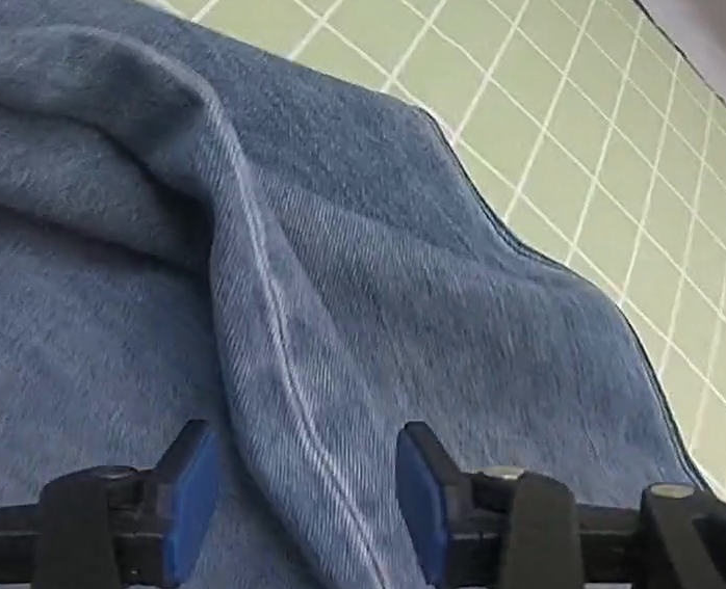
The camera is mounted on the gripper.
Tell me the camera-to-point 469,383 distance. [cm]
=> The depth is 26.5 centimetres.
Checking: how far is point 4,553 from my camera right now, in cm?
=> 8.6 centimetres.
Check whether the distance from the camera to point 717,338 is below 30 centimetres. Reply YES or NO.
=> NO
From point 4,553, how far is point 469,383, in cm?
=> Close to 19.6 centimetres.
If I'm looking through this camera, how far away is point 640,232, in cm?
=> 39.2 centimetres or so.
